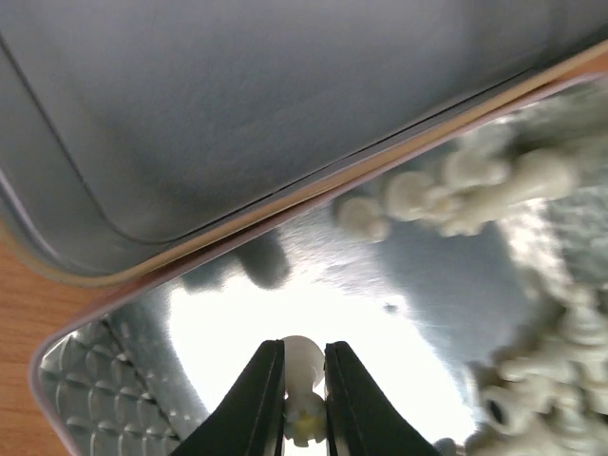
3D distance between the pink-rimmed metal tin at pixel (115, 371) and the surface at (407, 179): 0.117 metres
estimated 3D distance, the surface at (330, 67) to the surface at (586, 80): 0.076 metres
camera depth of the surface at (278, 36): 0.129 metres
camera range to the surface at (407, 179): 0.130 metres
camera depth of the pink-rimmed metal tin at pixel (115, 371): 0.121 metres
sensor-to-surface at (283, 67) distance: 0.131 metres
